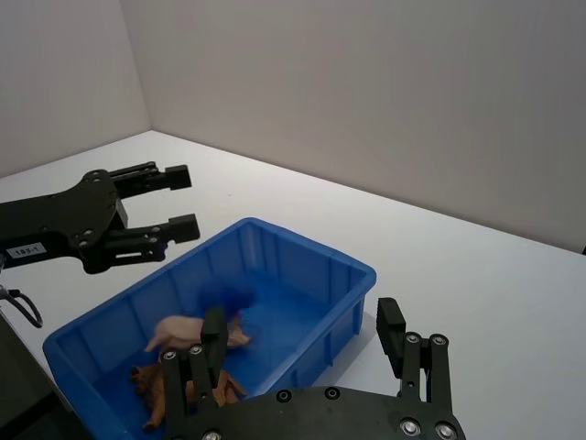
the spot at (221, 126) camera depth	78.5cm
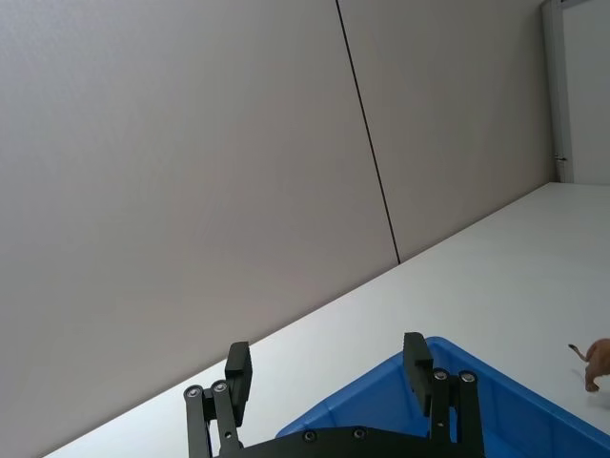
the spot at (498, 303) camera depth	47.7cm
